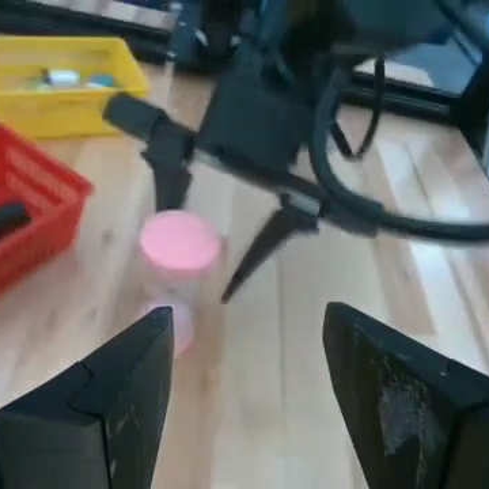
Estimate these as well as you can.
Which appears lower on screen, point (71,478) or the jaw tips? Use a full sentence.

In the image, point (71,478) appears lower than the jaw tips.

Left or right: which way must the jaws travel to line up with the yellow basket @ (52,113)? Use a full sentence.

Compared with the jaws, the yellow basket is off to the left.

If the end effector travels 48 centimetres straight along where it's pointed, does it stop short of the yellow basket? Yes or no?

no

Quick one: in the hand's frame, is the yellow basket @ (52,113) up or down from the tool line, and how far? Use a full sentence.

The gripper's vertical error to the yellow basket @ (52,113), expressed in its own frame, is 3.4 centimetres up.

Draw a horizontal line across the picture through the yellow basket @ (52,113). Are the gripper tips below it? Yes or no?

Yes.

